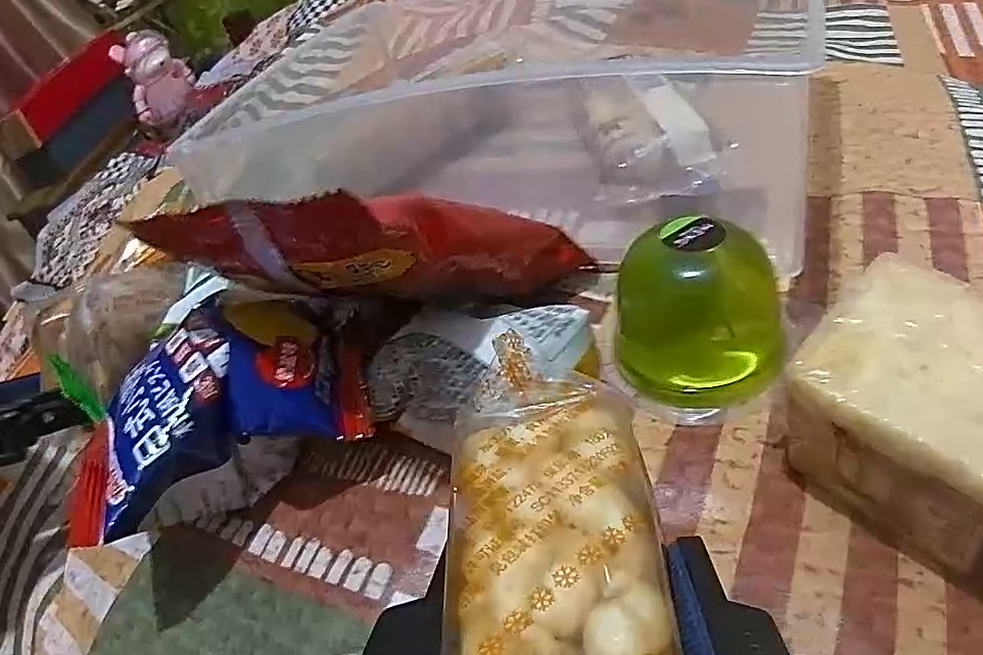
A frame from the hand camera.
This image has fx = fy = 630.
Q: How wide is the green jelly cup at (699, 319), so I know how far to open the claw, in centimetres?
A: 4.4 cm
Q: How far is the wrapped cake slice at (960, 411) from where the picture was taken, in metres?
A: 0.107 m
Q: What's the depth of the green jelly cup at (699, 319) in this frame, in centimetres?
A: 15.4 cm
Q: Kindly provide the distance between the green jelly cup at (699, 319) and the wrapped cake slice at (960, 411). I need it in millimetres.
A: 68 mm
